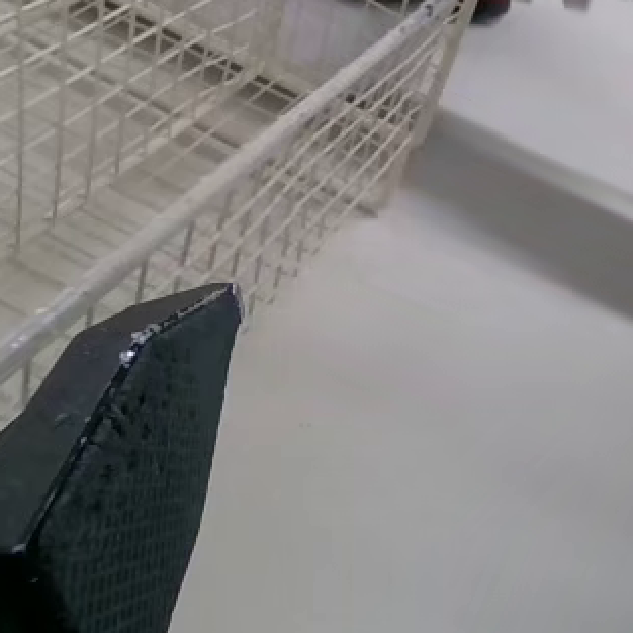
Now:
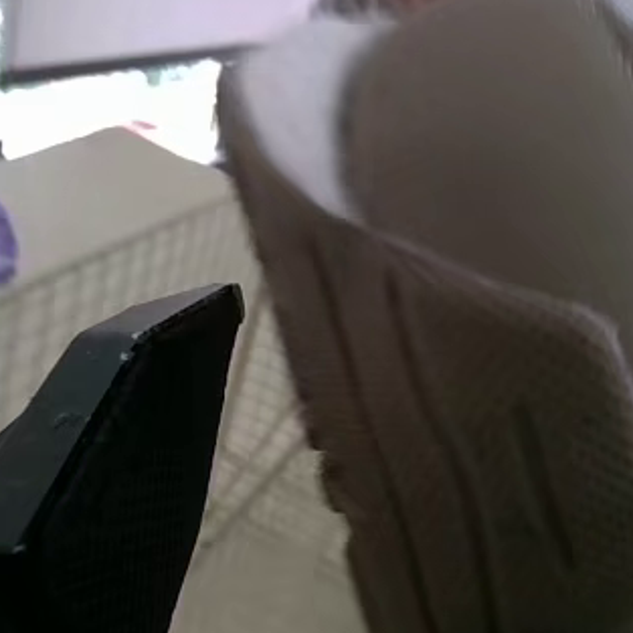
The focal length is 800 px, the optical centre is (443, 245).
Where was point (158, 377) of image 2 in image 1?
on the gripper
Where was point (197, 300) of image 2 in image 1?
on the gripper
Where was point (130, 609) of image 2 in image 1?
on the gripper
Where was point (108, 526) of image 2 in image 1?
on the gripper
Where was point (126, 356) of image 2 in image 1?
on the gripper
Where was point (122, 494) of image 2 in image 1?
on the gripper
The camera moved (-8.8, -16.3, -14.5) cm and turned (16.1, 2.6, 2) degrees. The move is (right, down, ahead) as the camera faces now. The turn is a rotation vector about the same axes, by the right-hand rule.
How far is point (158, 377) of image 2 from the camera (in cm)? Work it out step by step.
In image 1: it moves with the camera, so can't triangulate
Depth by eye ~ 7.5 cm
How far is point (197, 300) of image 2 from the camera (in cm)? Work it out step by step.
In image 1: it moves with the camera, so can't triangulate
Depth by eye ~ 8.7 cm
